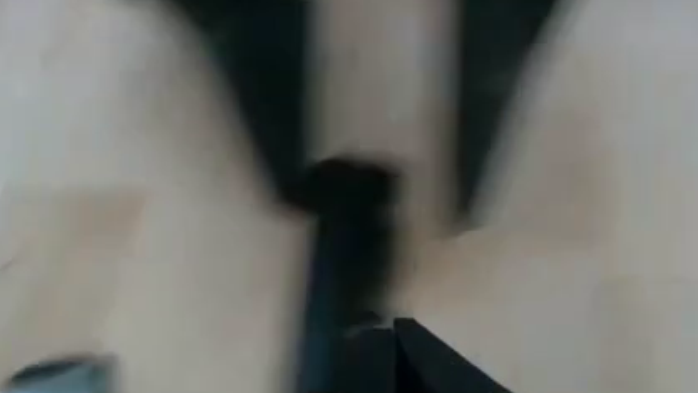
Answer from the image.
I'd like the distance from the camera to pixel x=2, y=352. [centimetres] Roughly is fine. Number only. 14
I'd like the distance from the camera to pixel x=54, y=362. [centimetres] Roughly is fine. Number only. 14
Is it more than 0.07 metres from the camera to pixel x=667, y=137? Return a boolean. True
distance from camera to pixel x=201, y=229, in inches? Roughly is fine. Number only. 6
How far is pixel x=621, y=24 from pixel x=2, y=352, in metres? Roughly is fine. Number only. 0.21
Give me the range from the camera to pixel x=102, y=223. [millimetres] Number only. 157
